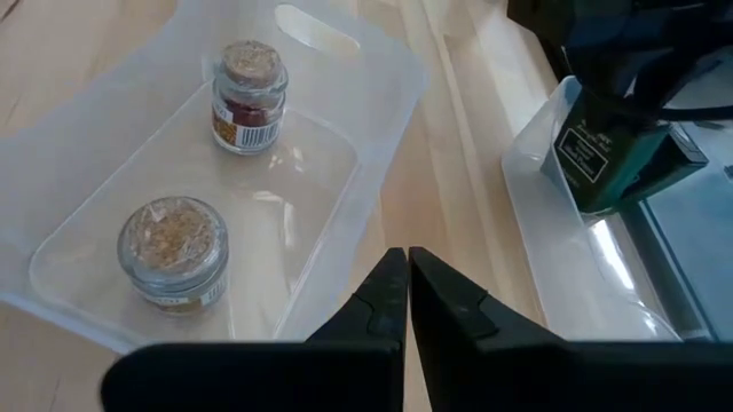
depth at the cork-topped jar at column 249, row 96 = 19.8 centimetres
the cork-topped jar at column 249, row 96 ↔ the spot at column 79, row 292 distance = 12.6 centimetres
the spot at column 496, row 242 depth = 27.6 centimetres
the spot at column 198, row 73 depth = 25.8 centimetres
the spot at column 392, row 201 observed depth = 26.2 centimetres
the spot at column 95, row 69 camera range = 23.3 centimetres
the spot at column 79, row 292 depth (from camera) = 17.3 centimetres
